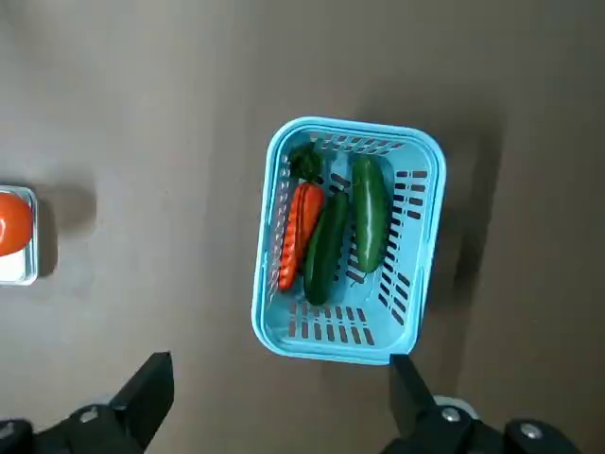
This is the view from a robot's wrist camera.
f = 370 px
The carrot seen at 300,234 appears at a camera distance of 52.8 centimetres.
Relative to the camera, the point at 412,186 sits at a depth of 47.1 centimetres.
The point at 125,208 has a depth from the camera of 55.5 centimetres.
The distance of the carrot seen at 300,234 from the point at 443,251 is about 23.0 centimetres.
